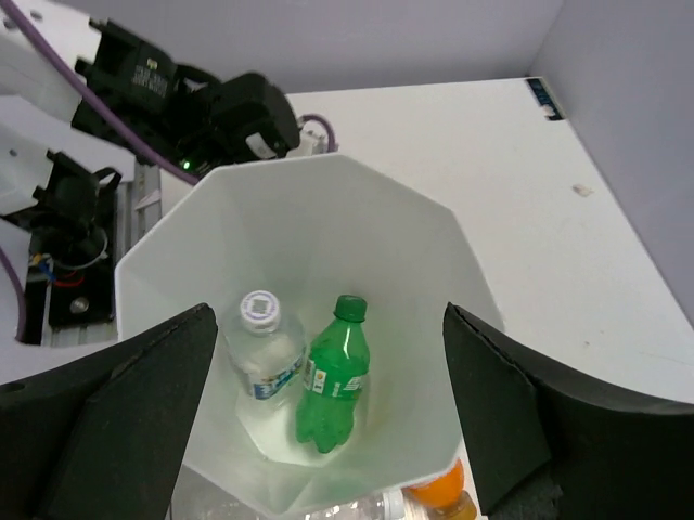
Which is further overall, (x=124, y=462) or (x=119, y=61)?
(x=119, y=61)

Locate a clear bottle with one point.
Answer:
[262, 351]

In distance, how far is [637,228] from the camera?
0.654 metres

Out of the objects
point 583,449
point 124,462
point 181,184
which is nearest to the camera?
point 583,449

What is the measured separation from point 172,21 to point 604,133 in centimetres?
69.3

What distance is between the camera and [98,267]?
0.528 metres

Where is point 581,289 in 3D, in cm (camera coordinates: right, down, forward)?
(33.3, 3.3, 59.9)

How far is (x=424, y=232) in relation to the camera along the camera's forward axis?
11.99 inches

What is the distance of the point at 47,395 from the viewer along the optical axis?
70 mm

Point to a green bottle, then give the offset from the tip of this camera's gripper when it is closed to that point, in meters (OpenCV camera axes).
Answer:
[331,379], offset (-0.008, 0.084, 0.228)

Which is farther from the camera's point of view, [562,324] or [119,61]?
[562,324]

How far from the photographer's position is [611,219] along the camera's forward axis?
663 mm

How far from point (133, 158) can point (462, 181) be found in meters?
0.498

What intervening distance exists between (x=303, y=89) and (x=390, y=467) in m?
0.668

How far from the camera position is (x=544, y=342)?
1.822 ft

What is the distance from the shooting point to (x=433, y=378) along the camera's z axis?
318 millimetres

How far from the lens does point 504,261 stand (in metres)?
0.607

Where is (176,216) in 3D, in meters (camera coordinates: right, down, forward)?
(-0.111, -0.033, 0.274)

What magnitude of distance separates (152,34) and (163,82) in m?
0.377
